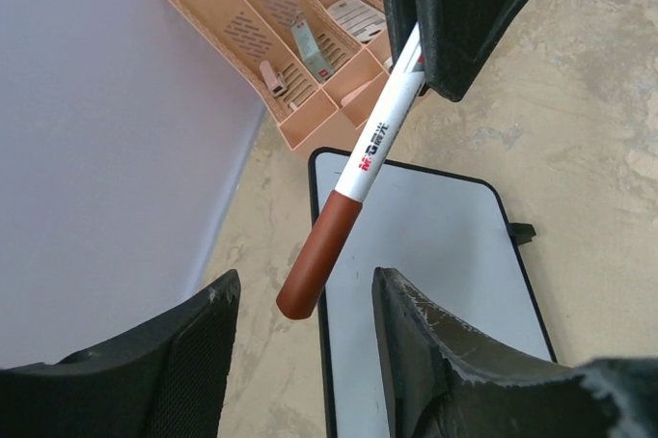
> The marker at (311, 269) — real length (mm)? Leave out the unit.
89
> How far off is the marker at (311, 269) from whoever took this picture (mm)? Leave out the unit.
127
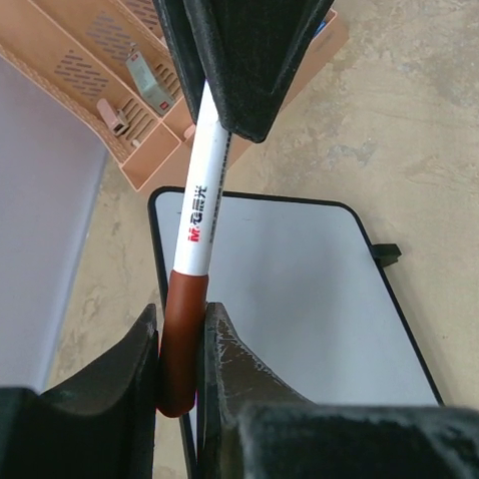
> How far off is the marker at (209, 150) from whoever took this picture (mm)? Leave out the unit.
113
